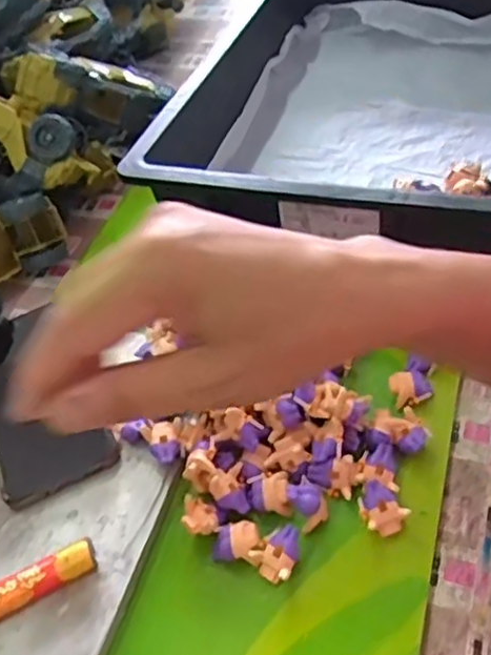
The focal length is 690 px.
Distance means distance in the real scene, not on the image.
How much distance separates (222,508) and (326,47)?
0.553 metres

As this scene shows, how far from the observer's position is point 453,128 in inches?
25.46

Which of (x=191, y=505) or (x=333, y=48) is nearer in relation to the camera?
(x=191, y=505)

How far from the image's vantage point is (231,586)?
41.5 cm

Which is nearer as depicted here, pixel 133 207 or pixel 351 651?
pixel 351 651

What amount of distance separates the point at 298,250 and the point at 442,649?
255 millimetres

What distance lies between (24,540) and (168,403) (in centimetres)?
25.4

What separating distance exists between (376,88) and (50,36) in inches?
13.53

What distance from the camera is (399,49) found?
2.446 feet

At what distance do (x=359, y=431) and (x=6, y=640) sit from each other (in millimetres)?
238

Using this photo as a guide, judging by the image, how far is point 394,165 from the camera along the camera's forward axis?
634 mm

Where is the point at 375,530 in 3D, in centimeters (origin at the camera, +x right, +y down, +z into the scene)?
(7.7, 12.0, 41.3)

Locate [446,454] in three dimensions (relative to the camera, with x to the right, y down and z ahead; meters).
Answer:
(0.131, 0.083, 0.451)

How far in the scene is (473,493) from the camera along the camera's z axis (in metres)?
0.434

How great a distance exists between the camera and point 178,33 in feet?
2.822

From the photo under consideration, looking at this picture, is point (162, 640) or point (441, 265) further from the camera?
point (162, 640)

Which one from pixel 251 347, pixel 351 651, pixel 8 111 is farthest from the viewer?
pixel 8 111

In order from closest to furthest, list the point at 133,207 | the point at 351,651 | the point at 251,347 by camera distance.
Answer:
the point at 251,347
the point at 351,651
the point at 133,207

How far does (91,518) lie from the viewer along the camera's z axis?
452 millimetres

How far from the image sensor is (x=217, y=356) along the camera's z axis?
9.50 inches

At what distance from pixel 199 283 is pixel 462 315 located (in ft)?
0.355

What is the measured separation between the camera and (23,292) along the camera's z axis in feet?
2.070

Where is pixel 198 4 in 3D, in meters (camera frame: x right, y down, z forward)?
(-0.063, -0.431, 0.910)
